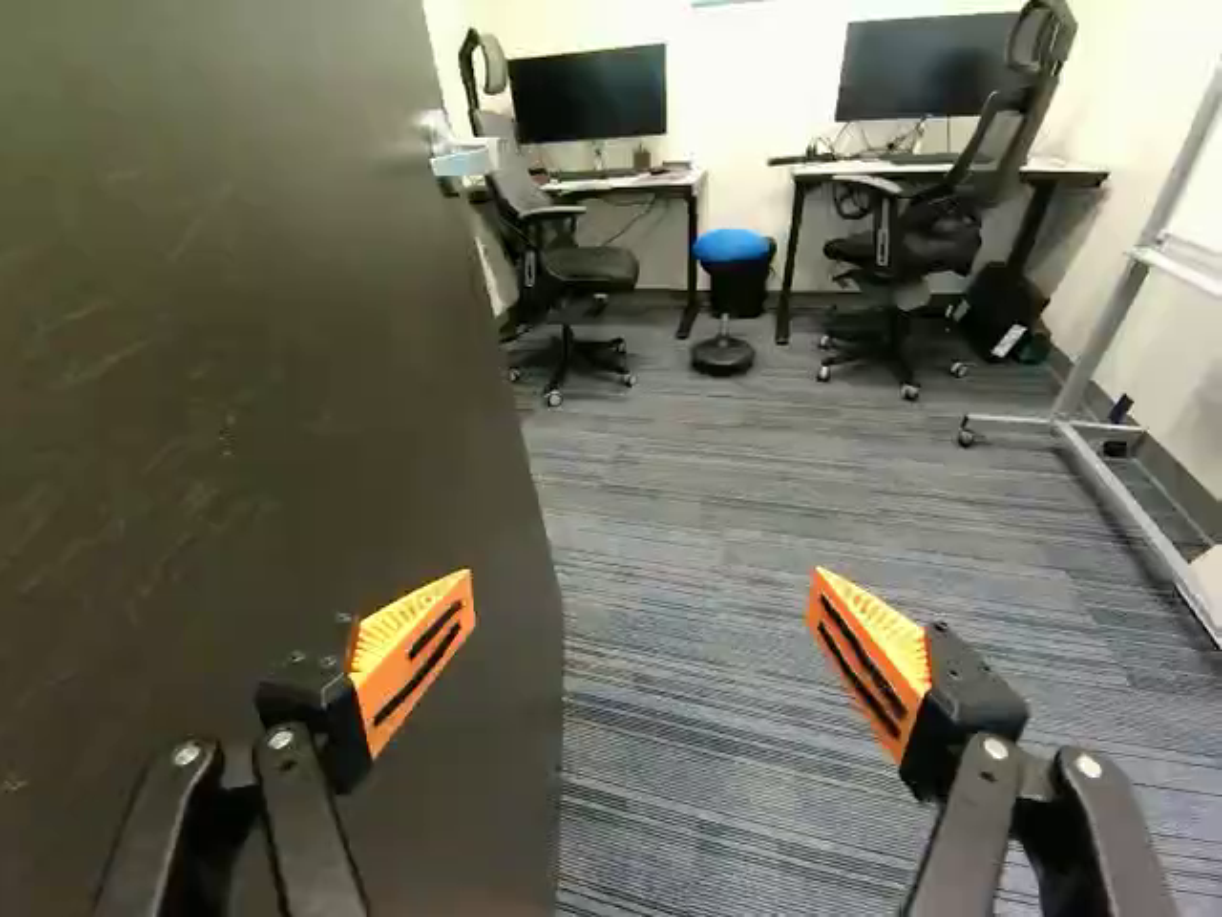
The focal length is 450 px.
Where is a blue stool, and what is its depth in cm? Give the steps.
Position in the image: (736, 256)
Opposite edges: (732, 373), (735, 230)
Size in pixels = √((735 - 732)² + (373 - 230)²) = 143 px
True size ≈ 60.2 cm
Depth = focal length · true size / size in pixels = 450 · 60.2 / 143 = 189.4 cm
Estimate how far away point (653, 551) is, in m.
1.363
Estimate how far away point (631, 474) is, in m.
1.660
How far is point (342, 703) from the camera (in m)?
0.113
